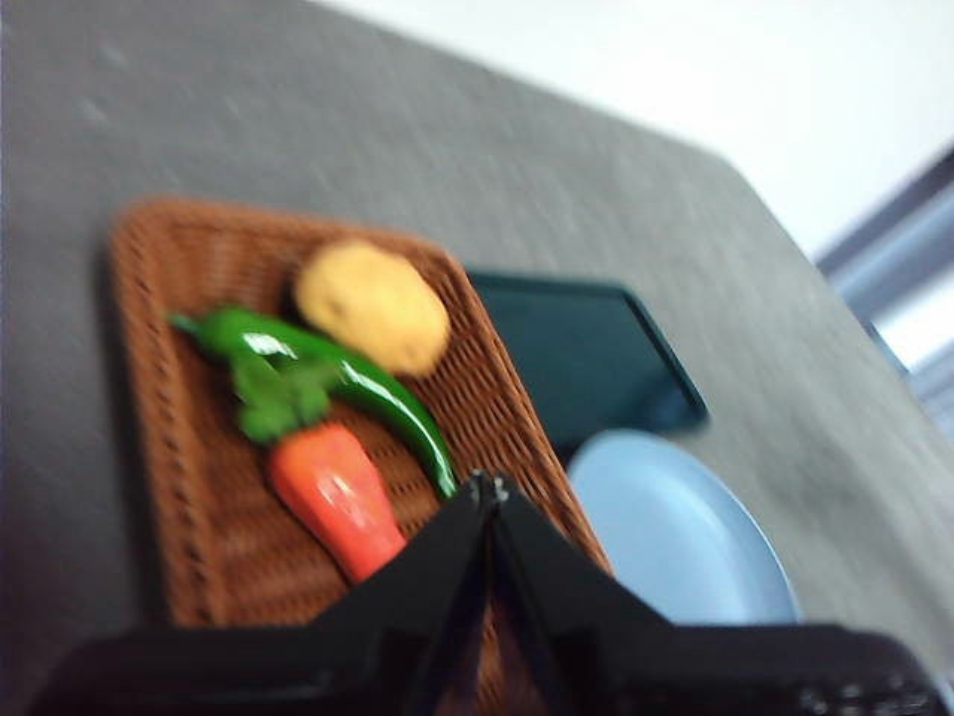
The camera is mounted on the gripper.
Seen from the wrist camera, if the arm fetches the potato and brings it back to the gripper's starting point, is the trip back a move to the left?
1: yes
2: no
2
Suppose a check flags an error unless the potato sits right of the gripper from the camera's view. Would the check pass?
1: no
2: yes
1
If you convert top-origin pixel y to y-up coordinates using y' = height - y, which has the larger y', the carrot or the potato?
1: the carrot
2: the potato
2
